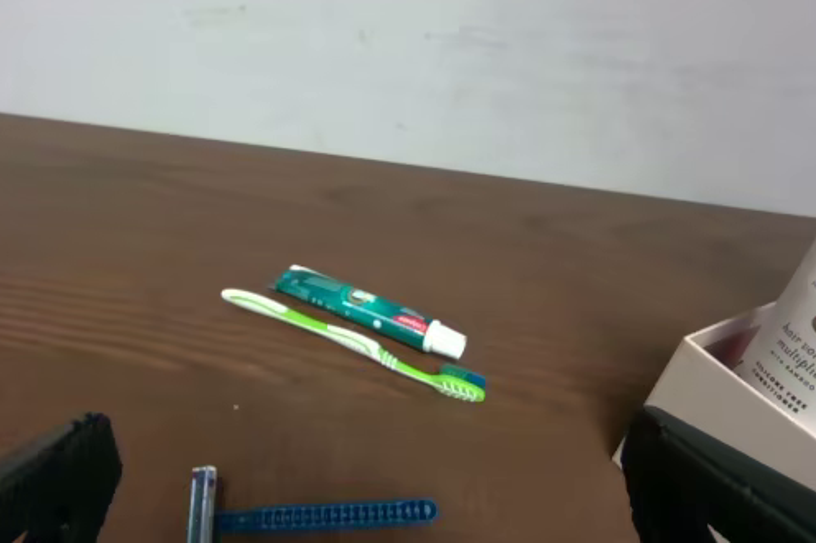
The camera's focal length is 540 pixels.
Find the depth of the green toothpaste tube @ (392, 320). -> Maybe 13.9 inches.
If the gripper were to line up with the green toothpaste tube @ (392, 320), would it shift left or right? -> Right, I think.
If I wanted my jaws lined up with the green-white toothbrush @ (458, 384), how far would I slide sideways? -> Should be 2.4 inches to the right.
how far ahead of the gripper tips is the green-white toothbrush @ (458, 384) along its axis -> I'd say 7.2 inches.
Determine how far the end effector tips are from the white tube @ (808, 364). -> About 8.6 inches.
